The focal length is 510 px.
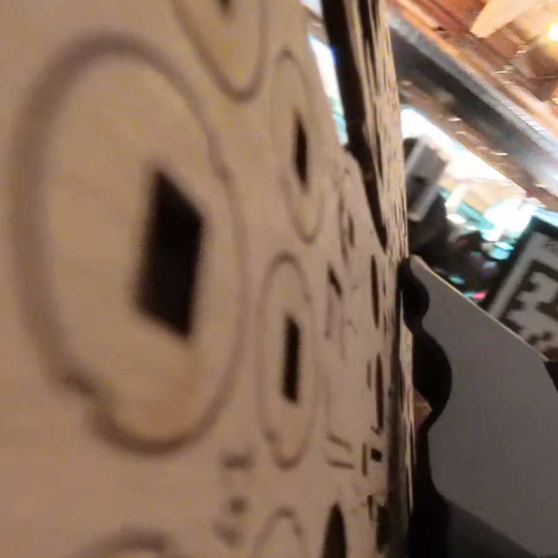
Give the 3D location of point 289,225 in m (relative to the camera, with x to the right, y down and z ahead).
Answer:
(0.001, -0.004, 0.036)

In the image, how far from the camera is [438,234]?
2.72 m

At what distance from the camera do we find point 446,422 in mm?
77

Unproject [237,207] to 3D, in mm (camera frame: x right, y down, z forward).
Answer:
(-2, -4, 30)

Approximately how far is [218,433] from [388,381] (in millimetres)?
77

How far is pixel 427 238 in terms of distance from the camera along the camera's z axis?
9.013 feet

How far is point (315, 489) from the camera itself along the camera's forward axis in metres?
0.06

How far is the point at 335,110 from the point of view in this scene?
0.07 meters

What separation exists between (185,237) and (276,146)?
11 millimetres

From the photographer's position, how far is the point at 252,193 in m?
0.03

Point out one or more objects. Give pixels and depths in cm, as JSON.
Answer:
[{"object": "thin laser-cut plywood sheet", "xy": [67, 296], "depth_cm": 2.2}]

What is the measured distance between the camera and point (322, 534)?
0.06 meters

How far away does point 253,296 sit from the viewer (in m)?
0.03
